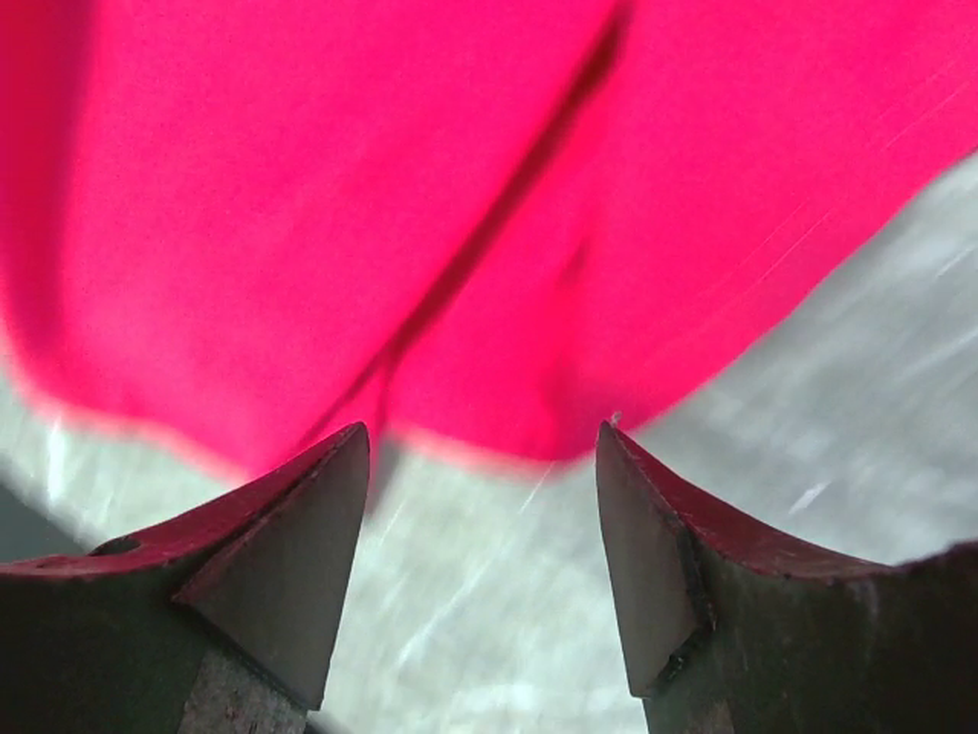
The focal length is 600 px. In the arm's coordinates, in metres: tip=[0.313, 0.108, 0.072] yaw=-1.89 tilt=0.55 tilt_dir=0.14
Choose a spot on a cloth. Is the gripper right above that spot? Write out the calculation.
Cloth: pixel (491, 228)
Spot straight below the gripper: (527, 363)
Error right in the picture ≈ -0.012 m
Error up in the picture ≈ 0.042 m
Picture right, in the arm's axes = (cos(yaw), sin(yaw)) = (cos(-1.89), sin(-1.89)) = (-0.314, -0.949)
Picture up, in the arm's axes = (-sin(yaw), cos(yaw)) = (0.949, -0.314)
Move = error right × picture right + error up × picture up = -0.012 × (-0.314, -0.949) + 0.042 × (0.949, -0.314) = (0.044, -0.002) m
Target = tip + move = (0.313, 0.108) + (0.044, -0.002) = (0.357, 0.106) m
Length of the move = √(0.044² + (-0.002)²) = 0.044 m
Lined up (within 0.02 m)? 0.044 ≥ 0.02, so no
